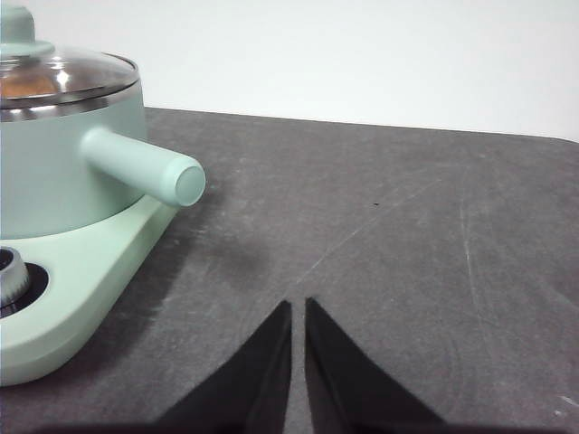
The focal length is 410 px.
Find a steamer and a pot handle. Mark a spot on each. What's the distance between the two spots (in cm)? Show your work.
Steamer: pixel (54, 173), depth: about 26.2 cm
Pot handle: pixel (146, 166), depth: about 23.9 cm
Gap across the image: about 6.6 cm
Depth gap = 26.2 - 23.9 = 2.3 cm
Distance = sqrt(gap across the image^2 + depth gap^2) = sqrt(6.6^2 + 2.3^2) = 7.0 cm
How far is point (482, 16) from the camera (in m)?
0.615
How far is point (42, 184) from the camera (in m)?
0.261
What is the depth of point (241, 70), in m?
0.684
